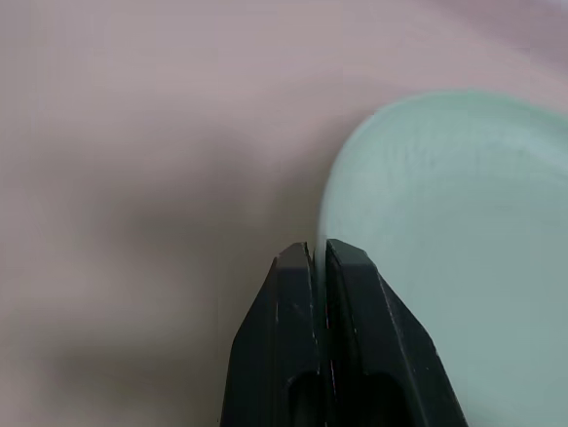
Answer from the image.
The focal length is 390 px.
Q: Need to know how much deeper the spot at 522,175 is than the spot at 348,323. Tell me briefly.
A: Around 104mm, I think.
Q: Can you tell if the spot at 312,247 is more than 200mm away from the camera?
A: No
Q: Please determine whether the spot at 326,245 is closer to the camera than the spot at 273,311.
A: No
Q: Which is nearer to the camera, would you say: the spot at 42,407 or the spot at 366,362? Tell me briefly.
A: Pretty sure it's the spot at 366,362.
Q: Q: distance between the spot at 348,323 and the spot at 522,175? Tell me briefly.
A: The distance is about 145mm.
